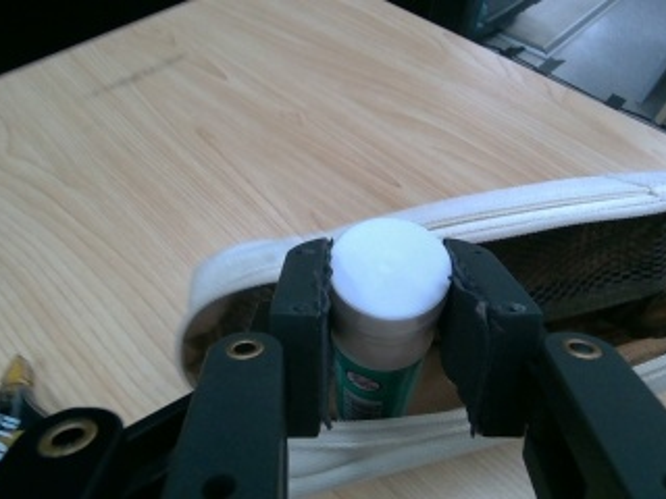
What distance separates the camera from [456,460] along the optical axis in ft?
0.659

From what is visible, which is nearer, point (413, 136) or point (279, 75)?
point (413, 136)

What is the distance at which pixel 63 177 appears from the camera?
0.302 m

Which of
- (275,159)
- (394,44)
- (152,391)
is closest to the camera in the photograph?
(152,391)

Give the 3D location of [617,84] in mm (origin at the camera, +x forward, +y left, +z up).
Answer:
(1464, -947, 551)

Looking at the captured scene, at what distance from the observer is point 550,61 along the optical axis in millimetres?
1532

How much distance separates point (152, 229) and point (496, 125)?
0.830 ft

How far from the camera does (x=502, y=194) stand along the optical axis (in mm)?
154

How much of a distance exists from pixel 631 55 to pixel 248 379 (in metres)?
1.979

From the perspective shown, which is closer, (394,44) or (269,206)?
(269,206)

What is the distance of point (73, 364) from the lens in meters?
0.228

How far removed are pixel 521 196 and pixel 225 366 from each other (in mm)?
121

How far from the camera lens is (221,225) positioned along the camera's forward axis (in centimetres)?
27.9

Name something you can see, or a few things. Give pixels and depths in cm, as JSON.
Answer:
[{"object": "white-capped bottle", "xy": [388, 273], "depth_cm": 9.3}, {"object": "open white pouch", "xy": [575, 213], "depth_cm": 14.2}]

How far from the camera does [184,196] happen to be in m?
0.293

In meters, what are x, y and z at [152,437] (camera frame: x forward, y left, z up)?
(0.065, 0.025, -0.027)

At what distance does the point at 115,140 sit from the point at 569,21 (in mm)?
1901

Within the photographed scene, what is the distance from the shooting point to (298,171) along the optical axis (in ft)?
1.004
